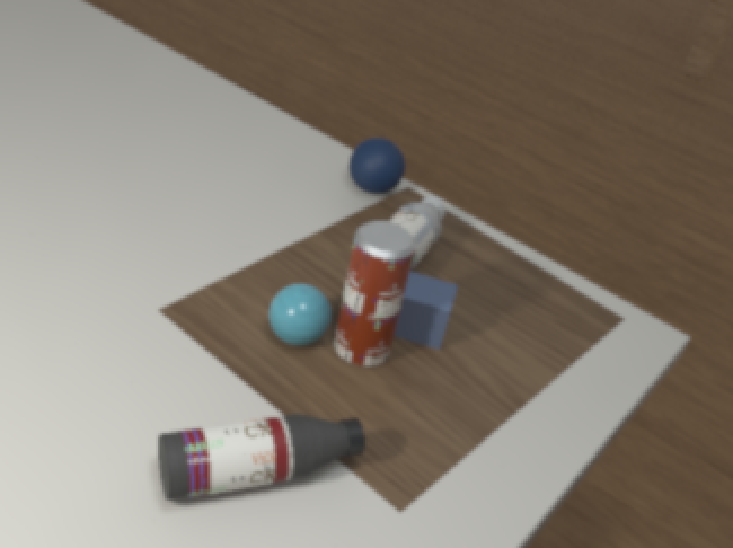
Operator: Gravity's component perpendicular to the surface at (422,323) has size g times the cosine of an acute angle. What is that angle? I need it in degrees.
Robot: 90
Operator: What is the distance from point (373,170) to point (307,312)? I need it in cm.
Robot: 27
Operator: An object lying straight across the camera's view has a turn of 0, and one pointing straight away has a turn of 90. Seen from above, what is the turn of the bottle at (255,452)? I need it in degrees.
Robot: 20
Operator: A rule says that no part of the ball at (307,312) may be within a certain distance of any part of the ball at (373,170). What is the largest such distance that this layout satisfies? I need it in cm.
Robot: 22
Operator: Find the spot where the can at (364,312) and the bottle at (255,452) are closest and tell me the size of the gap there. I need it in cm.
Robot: 9
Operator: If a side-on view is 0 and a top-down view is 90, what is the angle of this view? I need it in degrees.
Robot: 37
